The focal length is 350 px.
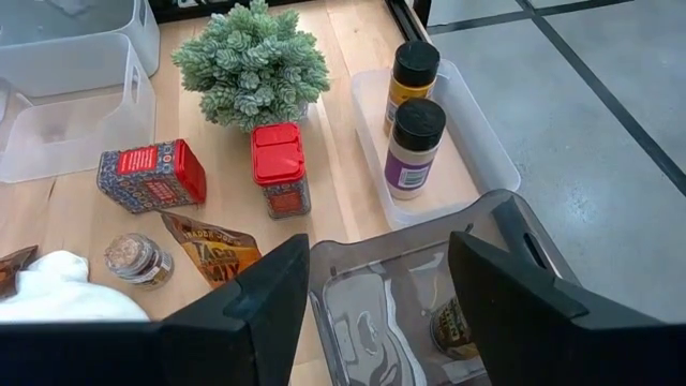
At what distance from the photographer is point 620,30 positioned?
1828 mm

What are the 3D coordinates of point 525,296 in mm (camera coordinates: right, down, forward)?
(36, 20, 66)

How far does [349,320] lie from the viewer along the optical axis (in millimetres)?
322

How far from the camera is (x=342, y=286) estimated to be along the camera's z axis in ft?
1.11

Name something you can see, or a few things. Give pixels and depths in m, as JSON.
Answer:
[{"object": "orange packet", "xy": [214, 251], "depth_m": 0.275}, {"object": "red tin", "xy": [151, 174], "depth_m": 0.332}, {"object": "small round jar", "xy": [134, 258], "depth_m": 0.300}, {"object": "red-capped jar", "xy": [280, 166], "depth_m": 0.315}, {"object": "smoky grey bin", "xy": [364, 312], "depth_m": 0.325}]

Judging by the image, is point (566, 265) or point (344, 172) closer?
point (566, 265)

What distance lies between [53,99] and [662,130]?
2073 mm

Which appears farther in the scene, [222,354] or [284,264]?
[284,264]

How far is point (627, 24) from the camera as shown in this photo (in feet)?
6.08

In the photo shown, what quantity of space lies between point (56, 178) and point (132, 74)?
0.15 meters

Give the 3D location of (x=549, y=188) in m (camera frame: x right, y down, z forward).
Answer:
(0.825, -0.015, 1.368)

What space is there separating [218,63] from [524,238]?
321 mm

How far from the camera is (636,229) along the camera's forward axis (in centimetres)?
127.1

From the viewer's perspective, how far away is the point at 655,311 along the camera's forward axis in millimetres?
1130

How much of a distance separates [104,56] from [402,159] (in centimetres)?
39.8

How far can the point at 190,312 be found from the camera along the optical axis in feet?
0.20

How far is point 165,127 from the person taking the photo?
448mm

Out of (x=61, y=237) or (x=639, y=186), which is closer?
(x=61, y=237)
